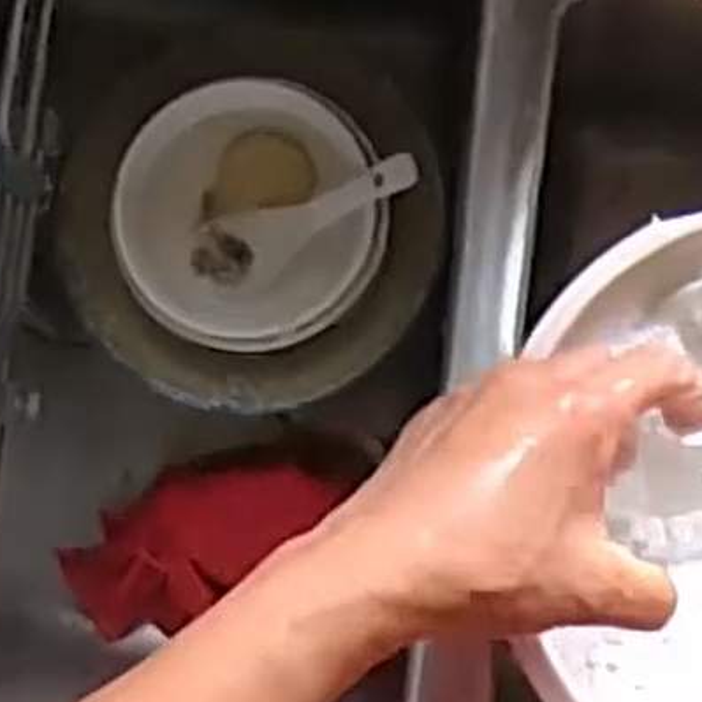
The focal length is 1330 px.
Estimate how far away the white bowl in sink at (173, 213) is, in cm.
69.0
